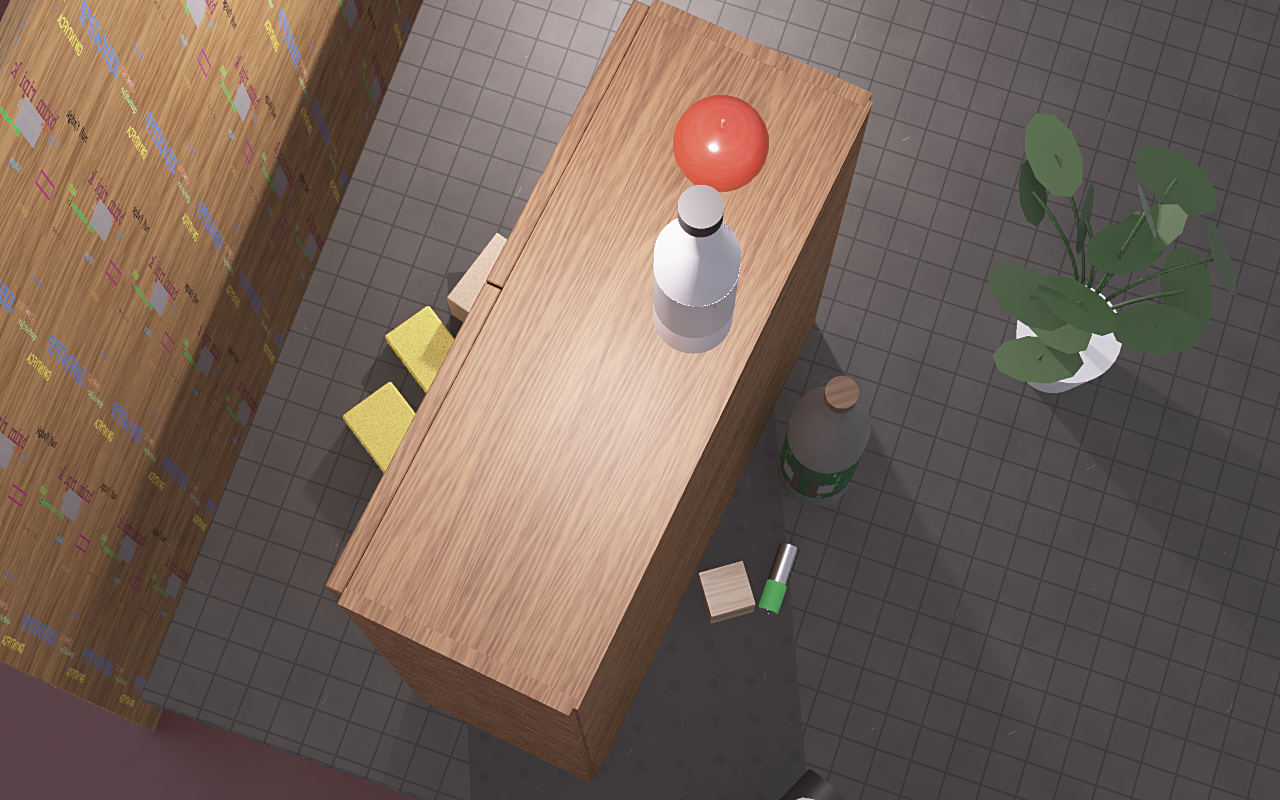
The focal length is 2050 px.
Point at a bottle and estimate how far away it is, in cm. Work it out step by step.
Position in the image: (696, 274)
Opposite edges: (654, 268), (739, 270)
Size in the image = √((739 − 654)² + (270 − 268)²) = 85 px
Physical size ≈ 5.8 cm
Depth = focal length × physical size ÷ size in the image = 2050 × 5.8 ÷ 85 = 139.9 cm
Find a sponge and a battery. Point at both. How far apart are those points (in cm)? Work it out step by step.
Sponge: pixel (421, 346), depth ≈ 210.7 cm
Battery: pixel (778, 578), depth ≈ 204.7 cm
Difference in the image plane ≈ 43.2 cm
Depth difference = 210.7 − 204.7 = 6.0 cm
Total distance = √(difference in the image plane² + depth difference²) = √(43.2² + 6.0²) = 43.6 cm
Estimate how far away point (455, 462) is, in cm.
150.9
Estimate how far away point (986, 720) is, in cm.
203.1
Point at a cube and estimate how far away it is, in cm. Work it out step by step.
Position in the image: (726, 592)
Opposite edges: (719, 567), (733, 616)
Size in the image = √((733 − 719)² + (616 − 567)²) = 51 px
Physical size ≈ 5.0 cm
Depth = focal length × physical size ÷ size in the image = 2050 × 5.0 ÷ 51 = 201.0 cm
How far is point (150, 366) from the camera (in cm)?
216.8
